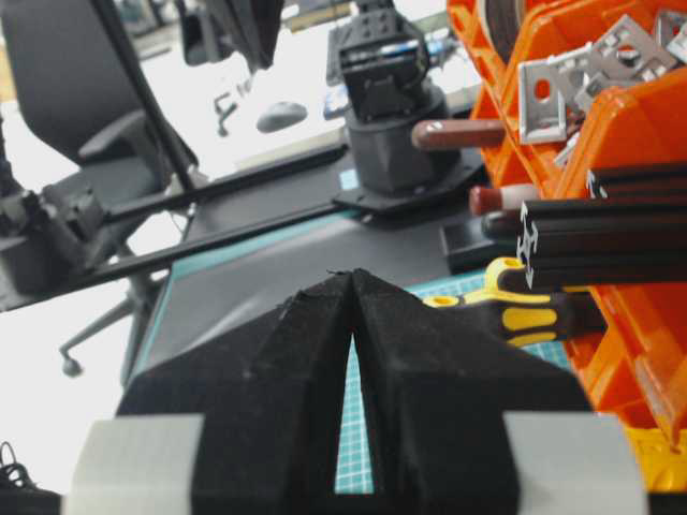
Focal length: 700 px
Which lies at a shorter distance from the camera: the spot at pixel (x=616, y=178) or the spot at pixel (x=206, y=232)?

The closer one is the spot at pixel (x=616, y=178).

Compared with the spot at pixel (x=502, y=105), is the spot at pixel (x=441, y=263) closer to the camera? Reply YES or NO.

NO

Guess how far the spot at pixel (x=415, y=268) is from the lens.

66.5 cm, roughly.

Depth to the spot at pixel (x=47, y=259), please.

Depth: 81.4 cm.

